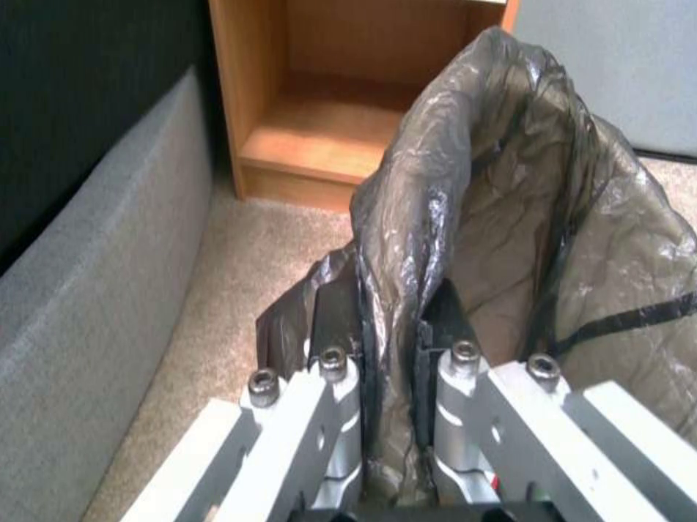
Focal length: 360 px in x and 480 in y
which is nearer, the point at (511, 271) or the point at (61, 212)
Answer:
The point at (511, 271).
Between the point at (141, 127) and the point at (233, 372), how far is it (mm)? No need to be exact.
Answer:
220 millimeters.
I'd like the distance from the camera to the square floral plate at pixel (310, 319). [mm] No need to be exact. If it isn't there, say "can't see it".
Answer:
can't see it
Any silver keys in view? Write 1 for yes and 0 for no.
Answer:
0
